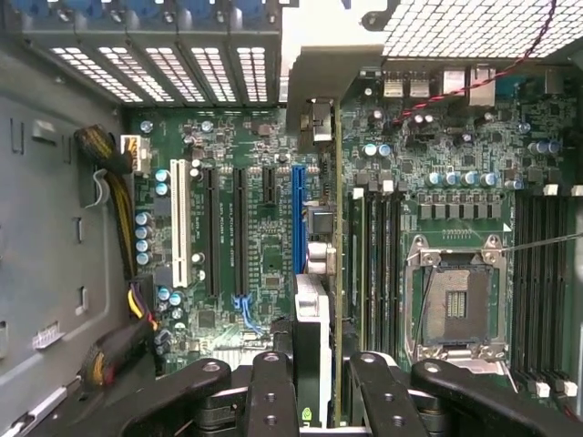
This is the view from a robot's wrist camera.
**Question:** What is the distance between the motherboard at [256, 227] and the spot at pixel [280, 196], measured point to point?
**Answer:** About 28 mm.

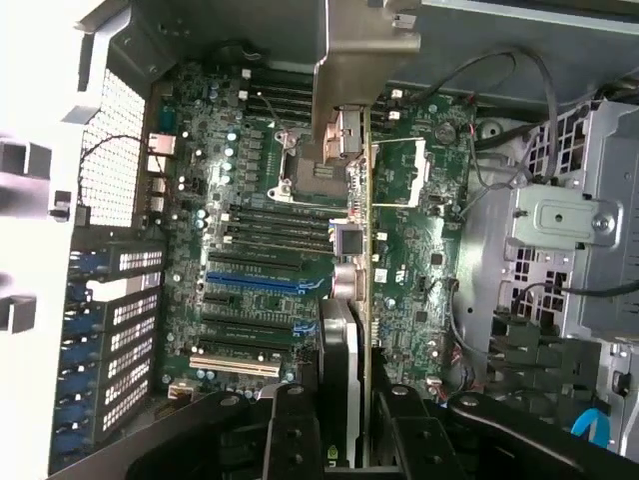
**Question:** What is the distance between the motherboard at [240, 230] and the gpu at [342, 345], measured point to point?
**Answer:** About 273 mm.

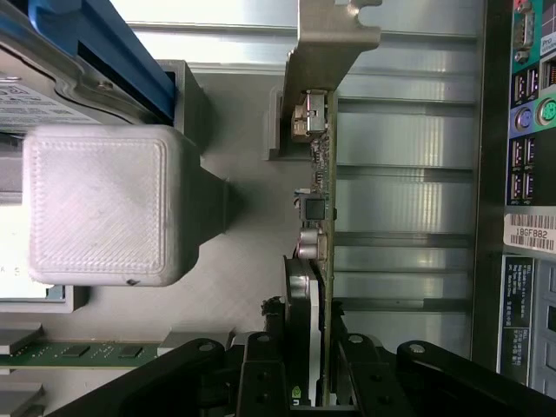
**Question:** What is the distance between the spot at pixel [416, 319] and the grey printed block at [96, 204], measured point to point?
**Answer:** About 200 mm.

